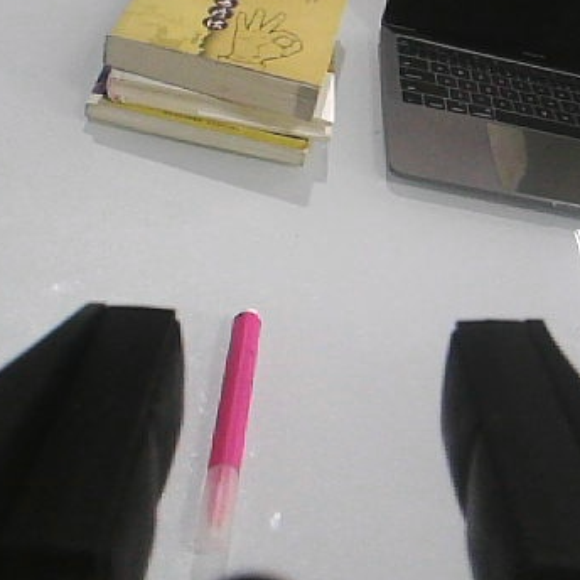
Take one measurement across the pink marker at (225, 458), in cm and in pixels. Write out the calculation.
Physical span ≈ 12.3 cm
Opposite edges: (211, 550), (249, 310)
Span in the image = √((249 − 211)² + (550 − 310)²) = 243 px
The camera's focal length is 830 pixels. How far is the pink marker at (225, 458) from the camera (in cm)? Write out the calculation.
Depth = focal length × physical span ÷ span in the image = 830 × 12.3 ÷ 243 = 42.0 cm
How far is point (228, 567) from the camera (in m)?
0.366
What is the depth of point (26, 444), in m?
0.083
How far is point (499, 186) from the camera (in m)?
0.609
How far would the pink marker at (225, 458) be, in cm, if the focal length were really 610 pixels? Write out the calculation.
Depth = focal length × physical span ÷ span in the image = 610 × 12.3 ÷ 243 = 30.9 cm
